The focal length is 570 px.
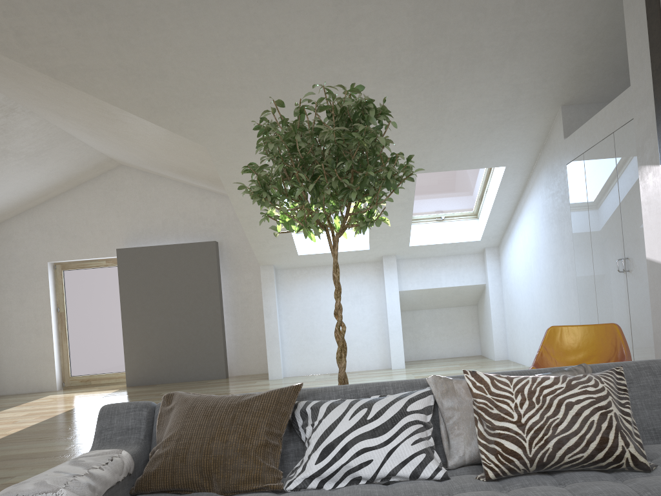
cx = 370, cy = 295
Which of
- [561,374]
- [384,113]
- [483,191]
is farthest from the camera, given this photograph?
[483,191]

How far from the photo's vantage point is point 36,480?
1600 mm

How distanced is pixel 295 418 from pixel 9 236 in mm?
9534

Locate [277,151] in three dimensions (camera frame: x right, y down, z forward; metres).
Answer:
(-0.43, -0.66, 2.64)

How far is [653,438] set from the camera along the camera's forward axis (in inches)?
82.8

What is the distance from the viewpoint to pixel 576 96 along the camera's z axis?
5.70 metres

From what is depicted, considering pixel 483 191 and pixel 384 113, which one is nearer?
pixel 384 113

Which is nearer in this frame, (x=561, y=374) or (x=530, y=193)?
(x=561, y=374)

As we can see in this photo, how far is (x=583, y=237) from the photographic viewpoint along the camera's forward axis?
5.51m

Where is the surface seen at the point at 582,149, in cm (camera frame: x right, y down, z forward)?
(199, -137, 537)

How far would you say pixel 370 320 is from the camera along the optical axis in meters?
8.80

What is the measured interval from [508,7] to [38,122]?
5.95 metres

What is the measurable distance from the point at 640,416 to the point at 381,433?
3.28 ft

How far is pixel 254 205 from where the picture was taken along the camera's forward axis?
278 inches

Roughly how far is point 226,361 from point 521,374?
7.80 metres

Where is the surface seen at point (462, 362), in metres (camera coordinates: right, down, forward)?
(1.42, 1.03, 8.78)

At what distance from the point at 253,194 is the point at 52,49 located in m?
3.43

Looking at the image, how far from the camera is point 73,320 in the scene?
978 cm

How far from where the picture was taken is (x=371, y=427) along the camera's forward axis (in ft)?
6.34

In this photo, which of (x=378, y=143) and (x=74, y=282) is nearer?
(x=378, y=143)

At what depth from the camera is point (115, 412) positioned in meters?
2.21

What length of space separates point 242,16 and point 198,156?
242 cm

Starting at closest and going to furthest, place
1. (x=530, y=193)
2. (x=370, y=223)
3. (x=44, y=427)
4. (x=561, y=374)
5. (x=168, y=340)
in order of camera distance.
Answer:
(x=561, y=374), (x=370, y=223), (x=44, y=427), (x=530, y=193), (x=168, y=340)
